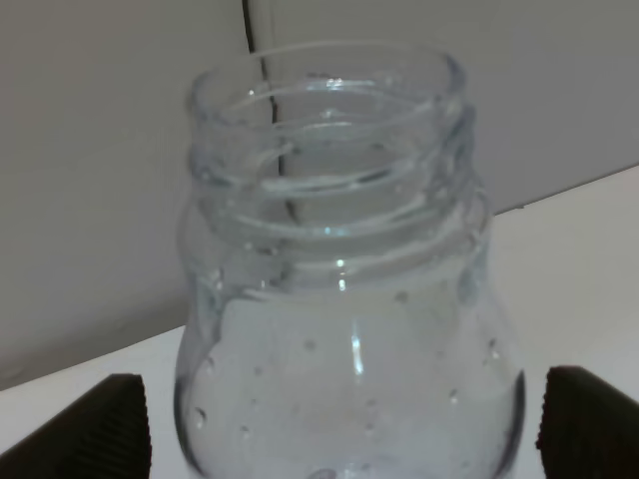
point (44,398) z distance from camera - 23.9 centimeters.
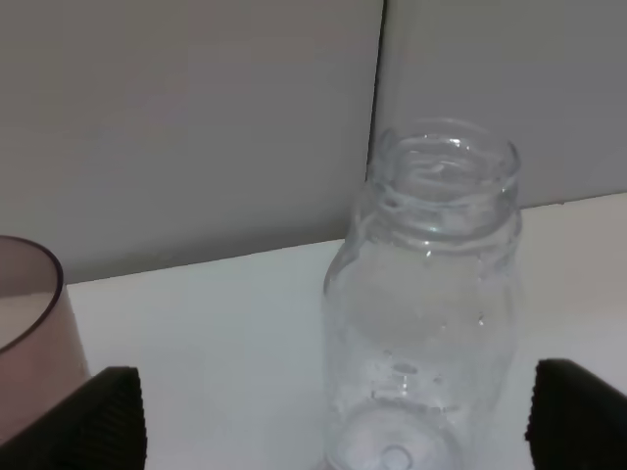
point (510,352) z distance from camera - 32.7 centimeters.
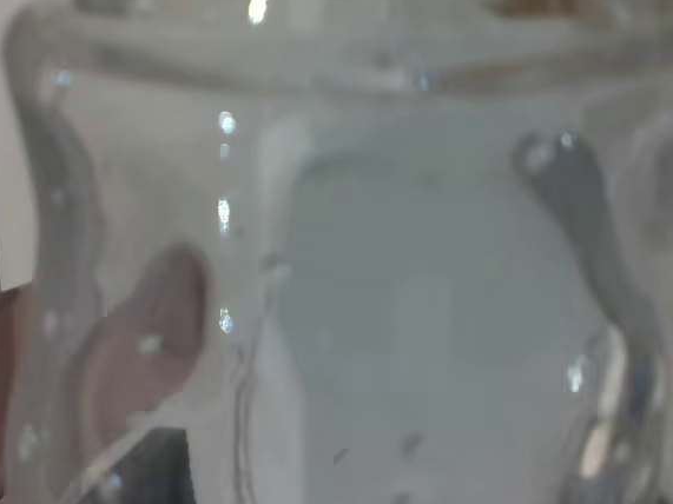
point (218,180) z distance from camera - 23.7 centimeters.
